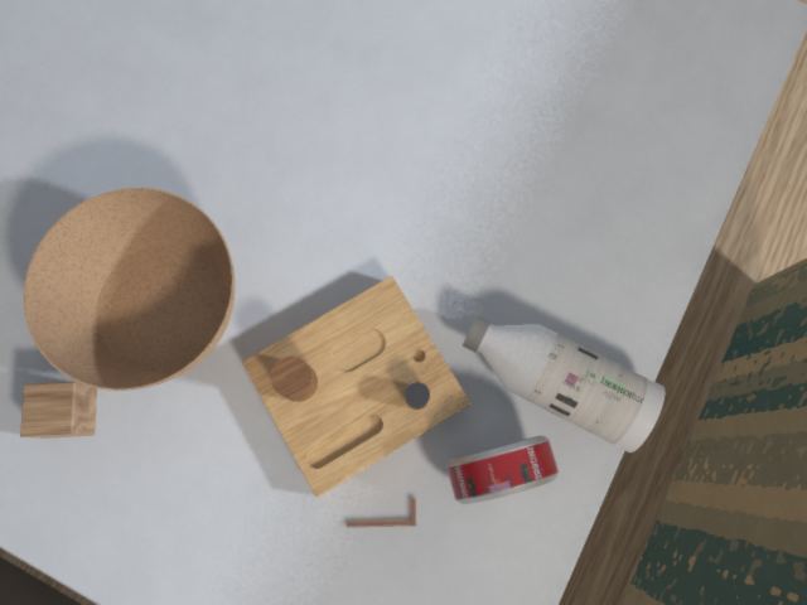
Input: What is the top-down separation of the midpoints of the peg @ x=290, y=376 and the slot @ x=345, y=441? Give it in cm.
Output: 6.3
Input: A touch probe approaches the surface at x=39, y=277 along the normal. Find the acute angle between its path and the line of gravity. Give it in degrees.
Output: 78
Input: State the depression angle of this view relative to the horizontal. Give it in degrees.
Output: 77
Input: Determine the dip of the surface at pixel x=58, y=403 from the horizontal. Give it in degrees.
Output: 0
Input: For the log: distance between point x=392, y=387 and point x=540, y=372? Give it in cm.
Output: 12.3
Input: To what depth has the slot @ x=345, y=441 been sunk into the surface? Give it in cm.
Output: 0.7
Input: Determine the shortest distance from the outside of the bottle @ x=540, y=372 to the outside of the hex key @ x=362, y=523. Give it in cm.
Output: 12.0
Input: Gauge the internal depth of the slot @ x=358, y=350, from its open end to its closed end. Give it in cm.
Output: 0.3
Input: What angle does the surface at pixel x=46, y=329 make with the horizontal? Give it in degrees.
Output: 77
